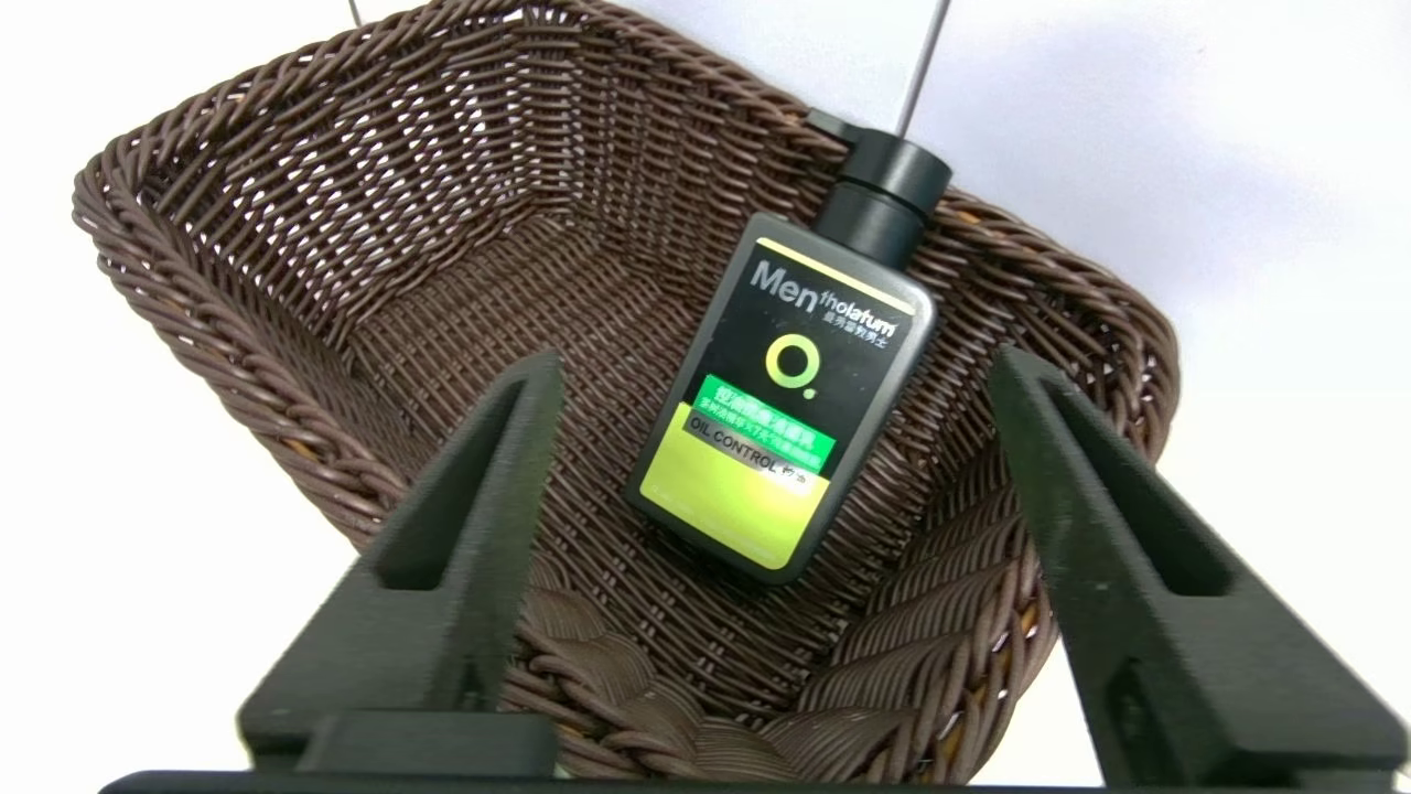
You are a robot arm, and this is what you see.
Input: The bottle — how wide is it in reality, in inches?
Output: 2.4 inches
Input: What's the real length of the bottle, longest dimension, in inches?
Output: 5.3 inches
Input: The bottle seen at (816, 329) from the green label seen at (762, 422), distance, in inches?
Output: 1.3 inches
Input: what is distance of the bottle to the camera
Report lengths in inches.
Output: 8.2 inches
